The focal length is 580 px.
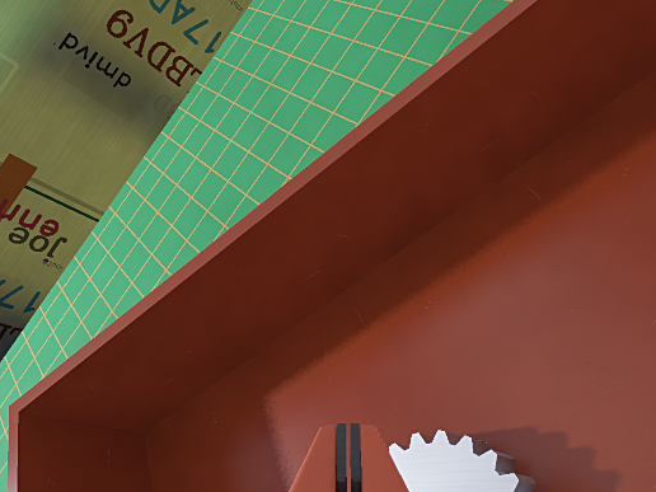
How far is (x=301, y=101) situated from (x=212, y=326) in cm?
12.7

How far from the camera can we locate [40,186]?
51.5 centimetres

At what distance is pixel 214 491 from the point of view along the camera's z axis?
21.9 centimetres

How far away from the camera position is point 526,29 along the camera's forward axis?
0.15m

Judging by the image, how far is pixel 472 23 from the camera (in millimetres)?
238

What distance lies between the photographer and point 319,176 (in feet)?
0.56

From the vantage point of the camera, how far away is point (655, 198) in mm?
166

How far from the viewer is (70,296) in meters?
0.34

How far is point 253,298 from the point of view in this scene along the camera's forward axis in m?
0.20

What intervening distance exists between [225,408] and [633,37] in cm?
19.2

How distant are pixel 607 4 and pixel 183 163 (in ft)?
0.75

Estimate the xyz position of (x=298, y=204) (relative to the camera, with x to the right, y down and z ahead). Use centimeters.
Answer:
(-0.9, -1.3, 17.6)

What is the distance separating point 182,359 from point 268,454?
0.05 meters

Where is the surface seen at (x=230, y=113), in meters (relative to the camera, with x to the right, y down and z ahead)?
(-0.052, -0.071, 0.314)

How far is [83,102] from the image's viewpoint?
50.5cm

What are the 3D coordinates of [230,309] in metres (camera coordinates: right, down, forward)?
(-0.034, 0.022, 0.205)
